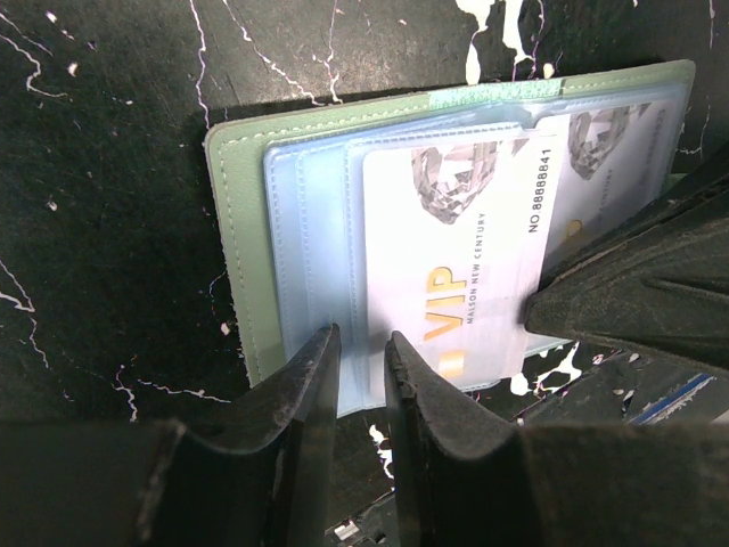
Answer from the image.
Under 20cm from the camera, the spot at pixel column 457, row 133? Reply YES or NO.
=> YES
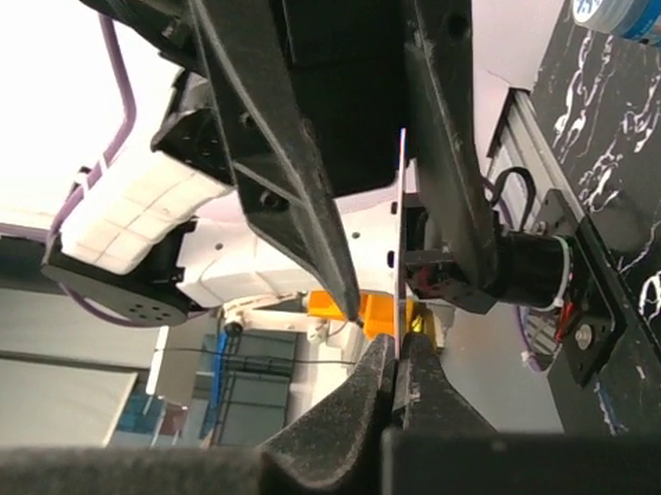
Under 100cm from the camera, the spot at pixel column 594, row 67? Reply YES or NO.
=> YES
